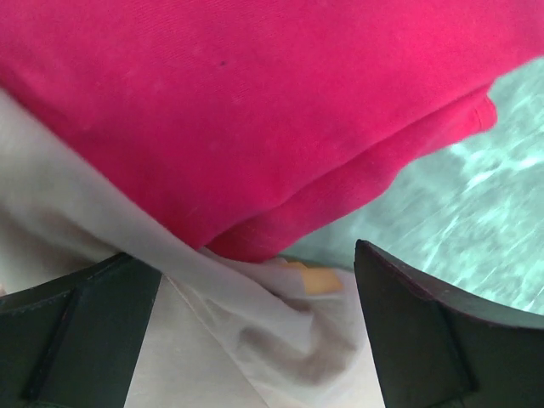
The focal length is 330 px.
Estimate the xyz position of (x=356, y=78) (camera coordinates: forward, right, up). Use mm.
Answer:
(143, 37, 55)

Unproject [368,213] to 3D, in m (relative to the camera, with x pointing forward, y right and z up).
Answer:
(0.187, 0.055, -0.004)

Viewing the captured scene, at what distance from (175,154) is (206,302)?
0.070m

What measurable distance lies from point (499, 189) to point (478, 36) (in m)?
0.108

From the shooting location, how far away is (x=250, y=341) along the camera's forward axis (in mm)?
171

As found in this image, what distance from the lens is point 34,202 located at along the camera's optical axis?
0.121m

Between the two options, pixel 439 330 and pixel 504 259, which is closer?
pixel 439 330

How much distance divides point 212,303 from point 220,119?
0.083 meters

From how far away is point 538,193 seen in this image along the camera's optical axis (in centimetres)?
23.0

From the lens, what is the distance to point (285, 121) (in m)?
0.140

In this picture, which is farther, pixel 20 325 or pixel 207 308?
pixel 207 308

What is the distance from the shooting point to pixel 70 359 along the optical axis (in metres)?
0.082

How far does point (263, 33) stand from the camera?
0.128 m

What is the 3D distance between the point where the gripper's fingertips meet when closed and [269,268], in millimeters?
19

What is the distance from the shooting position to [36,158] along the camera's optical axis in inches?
4.65

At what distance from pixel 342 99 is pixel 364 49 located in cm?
2.2

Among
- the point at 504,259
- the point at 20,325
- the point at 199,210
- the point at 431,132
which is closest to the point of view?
the point at 20,325

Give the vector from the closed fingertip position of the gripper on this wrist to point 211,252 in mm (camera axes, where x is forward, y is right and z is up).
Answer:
(4, -21, -3)

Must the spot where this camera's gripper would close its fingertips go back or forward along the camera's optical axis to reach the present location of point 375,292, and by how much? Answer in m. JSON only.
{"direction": "back", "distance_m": 0.032}

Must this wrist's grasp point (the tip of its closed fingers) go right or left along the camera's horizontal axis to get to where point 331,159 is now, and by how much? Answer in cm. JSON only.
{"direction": "right", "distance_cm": 3.3}

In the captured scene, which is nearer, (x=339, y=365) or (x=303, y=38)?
(x=303, y=38)

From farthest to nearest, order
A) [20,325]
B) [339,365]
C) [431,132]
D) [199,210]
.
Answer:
[339,365]
[431,132]
[199,210]
[20,325]

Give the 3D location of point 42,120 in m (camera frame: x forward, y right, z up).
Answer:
(0.121, -0.084, 0.032)

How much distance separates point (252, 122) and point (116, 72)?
54 millimetres

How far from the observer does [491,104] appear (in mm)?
187

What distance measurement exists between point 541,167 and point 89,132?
0.887 ft

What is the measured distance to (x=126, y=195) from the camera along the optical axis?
13.4 centimetres
